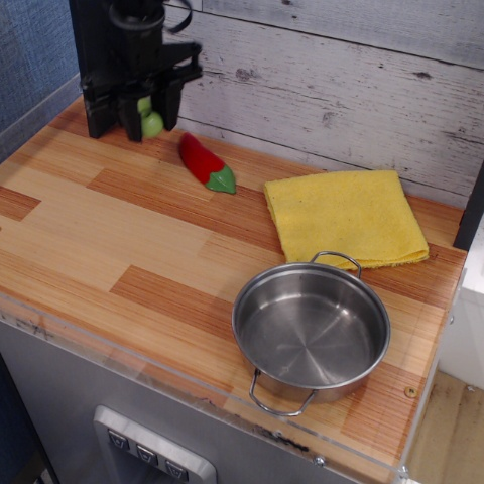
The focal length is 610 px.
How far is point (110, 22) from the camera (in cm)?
47.0
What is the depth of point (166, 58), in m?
0.49
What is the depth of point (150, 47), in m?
0.46
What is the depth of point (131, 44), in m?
0.45
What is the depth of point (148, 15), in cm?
43.3
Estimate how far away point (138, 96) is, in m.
0.50
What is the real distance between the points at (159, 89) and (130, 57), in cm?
4.8
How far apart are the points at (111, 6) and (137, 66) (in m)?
0.05
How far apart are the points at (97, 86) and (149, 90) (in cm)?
4.9
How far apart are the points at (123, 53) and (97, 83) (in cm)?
3.1
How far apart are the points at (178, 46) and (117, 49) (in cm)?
5.0
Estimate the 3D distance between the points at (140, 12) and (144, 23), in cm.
0.8
